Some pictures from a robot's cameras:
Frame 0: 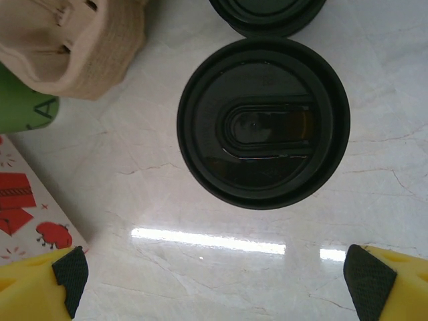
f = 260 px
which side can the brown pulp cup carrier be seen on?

Left.

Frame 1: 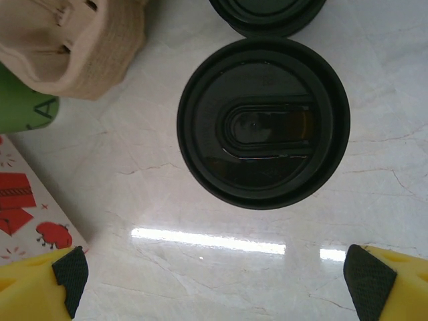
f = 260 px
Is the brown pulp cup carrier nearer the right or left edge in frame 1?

Left.

